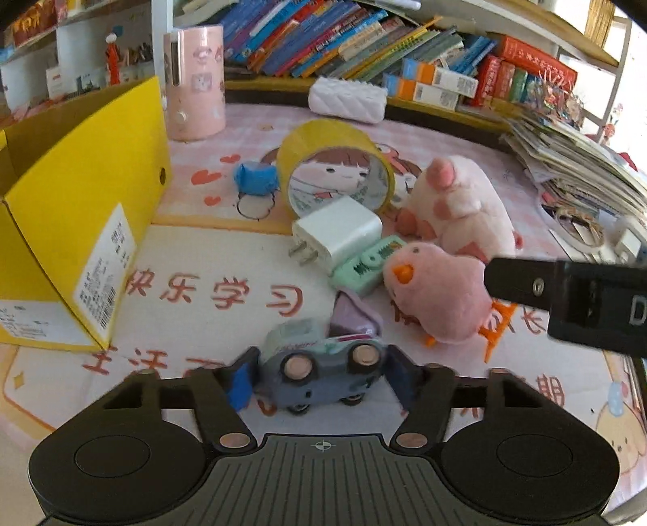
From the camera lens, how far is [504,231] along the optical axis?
195 millimetres

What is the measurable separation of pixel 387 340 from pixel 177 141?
0.383 m

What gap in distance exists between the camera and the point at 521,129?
1.252ft

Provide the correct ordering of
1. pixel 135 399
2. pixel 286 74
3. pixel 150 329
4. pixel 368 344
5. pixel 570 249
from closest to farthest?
pixel 135 399 < pixel 368 344 < pixel 150 329 < pixel 570 249 < pixel 286 74

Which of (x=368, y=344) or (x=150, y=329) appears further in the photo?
(x=150, y=329)

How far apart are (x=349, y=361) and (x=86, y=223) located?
16.3cm

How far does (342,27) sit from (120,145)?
50.5cm

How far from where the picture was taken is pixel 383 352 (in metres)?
0.124

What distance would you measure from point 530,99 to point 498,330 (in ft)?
1.929

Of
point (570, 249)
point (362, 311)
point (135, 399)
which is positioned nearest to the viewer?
point (135, 399)

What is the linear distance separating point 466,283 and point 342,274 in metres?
0.080

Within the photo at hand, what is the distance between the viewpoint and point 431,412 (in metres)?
0.071

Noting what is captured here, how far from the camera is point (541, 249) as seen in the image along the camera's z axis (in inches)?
10.91

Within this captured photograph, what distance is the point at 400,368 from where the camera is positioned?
0.110 metres

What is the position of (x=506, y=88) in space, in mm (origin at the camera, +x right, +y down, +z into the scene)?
(414, -436, 495)

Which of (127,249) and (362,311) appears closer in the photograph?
(362,311)

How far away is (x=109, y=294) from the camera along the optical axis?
0.529 feet

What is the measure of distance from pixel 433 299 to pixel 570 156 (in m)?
0.376

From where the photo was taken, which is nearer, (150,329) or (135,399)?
(135,399)

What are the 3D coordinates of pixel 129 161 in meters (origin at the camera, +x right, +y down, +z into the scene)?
(-0.148, -0.090, 0.181)

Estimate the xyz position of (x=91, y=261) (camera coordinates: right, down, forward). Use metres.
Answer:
(-0.139, -0.011, 0.139)

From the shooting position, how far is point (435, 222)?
0.219m

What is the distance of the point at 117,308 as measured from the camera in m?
0.172
